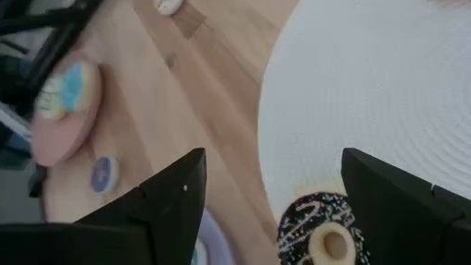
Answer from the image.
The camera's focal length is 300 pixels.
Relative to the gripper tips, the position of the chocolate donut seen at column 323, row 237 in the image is lower.
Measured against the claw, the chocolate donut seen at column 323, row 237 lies right.
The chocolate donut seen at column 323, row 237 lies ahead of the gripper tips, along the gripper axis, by 6.3 centimetres.
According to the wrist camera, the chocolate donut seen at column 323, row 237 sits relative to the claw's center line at 9.5 centimetres down.
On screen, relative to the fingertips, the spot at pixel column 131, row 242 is lower.
